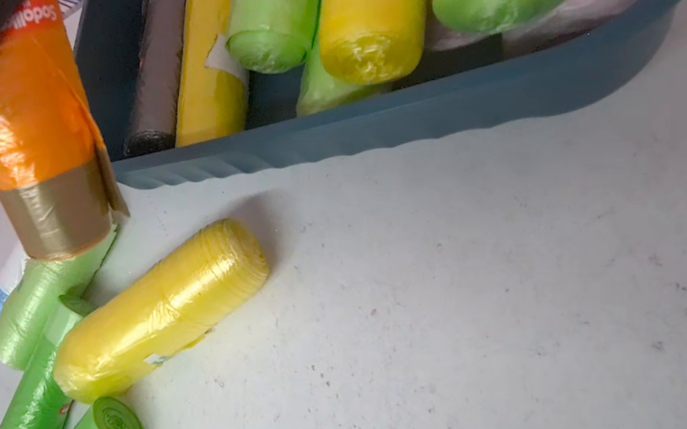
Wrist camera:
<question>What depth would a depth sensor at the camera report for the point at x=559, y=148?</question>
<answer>27.4 centimetres</answer>
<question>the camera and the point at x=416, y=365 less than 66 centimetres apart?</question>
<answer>yes</answer>
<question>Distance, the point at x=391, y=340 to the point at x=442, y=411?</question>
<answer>3.7 centimetres</answer>
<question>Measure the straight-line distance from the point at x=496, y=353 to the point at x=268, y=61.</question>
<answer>17.7 centimetres</answer>
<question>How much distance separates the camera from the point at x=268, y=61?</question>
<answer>28.6 centimetres</answer>
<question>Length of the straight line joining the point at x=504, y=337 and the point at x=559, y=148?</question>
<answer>8.5 centimetres</answer>
